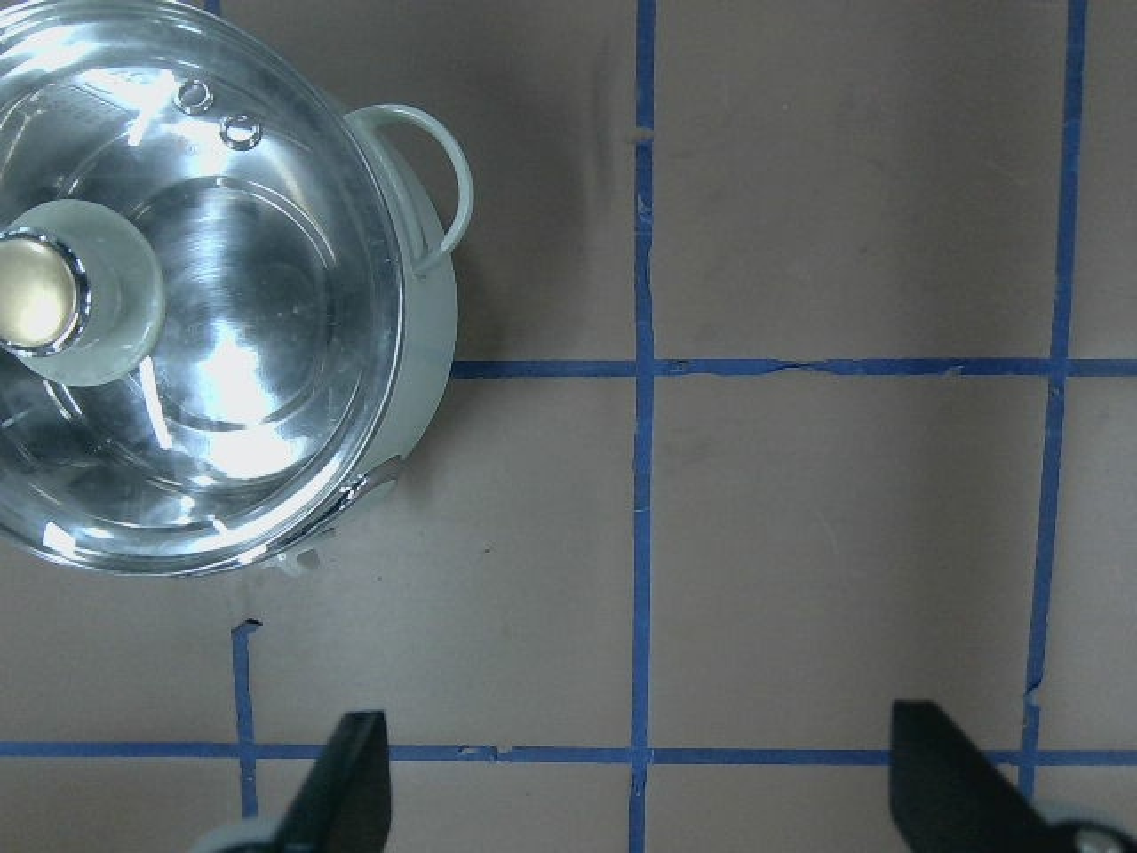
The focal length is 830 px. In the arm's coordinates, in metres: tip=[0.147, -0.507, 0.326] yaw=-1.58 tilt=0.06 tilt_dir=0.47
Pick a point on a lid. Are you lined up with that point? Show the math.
Lid: pixel (203, 315)
Where the gripper would land: (610, 492)
Gap right in the picture ~ -0.196 m
Gap up in the picture ~ 0.102 m
Picture right, in the arm's axes = (cos(yaw), sin(yaw)) = (cos(-1.58), sin(-1.58)) = (-0.009, -1.000)
Picture up, in the arm's axes = (-sin(yaw), cos(yaw)) = (1.000, -0.009)
Move = gap right * picture right + gap up * picture up = -0.196 * (-0.009, -1.000) + 0.102 * (1.000, -0.009) = (0.104, 0.195) m
Goal = tip + move = (0.147, -0.507) + (0.104, 0.195) = (0.251, -0.312) m
Length of the move = sqrt(0.104**2 + 0.195**2) = 0.221 m
Lined up (within 0.02 m)? 0.221 >= 0.02, so no
